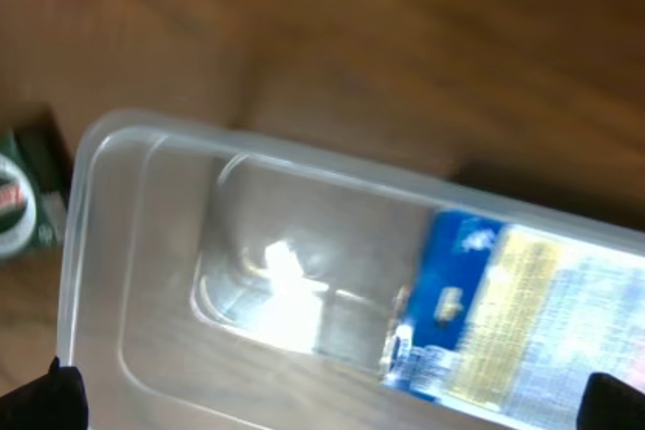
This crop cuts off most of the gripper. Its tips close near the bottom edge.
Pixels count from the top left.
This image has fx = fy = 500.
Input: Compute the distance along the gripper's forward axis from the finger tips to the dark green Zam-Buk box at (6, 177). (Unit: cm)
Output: 17.5
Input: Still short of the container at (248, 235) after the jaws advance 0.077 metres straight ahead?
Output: yes
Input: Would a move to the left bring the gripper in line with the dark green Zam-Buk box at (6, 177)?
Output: yes
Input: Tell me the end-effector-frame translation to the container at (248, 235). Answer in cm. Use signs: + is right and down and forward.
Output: -4.6, 4.7, 17.5
